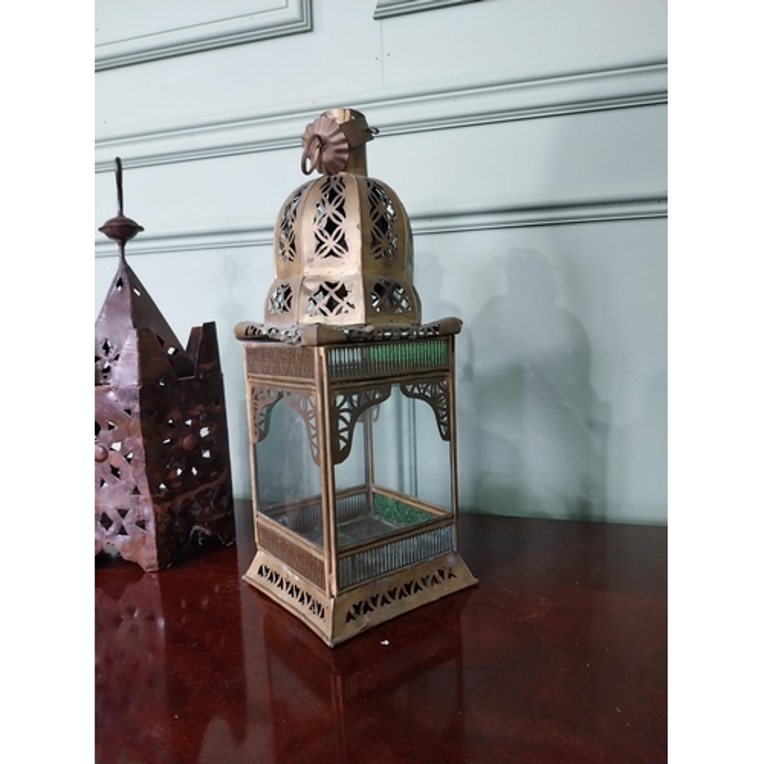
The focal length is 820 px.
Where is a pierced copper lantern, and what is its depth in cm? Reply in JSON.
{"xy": [350, 407], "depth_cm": 64.9}
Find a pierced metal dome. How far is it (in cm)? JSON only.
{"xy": [341, 237], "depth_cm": 67.2}
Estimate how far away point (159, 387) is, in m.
0.766
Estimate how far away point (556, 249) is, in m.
0.873
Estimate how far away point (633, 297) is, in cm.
85.2
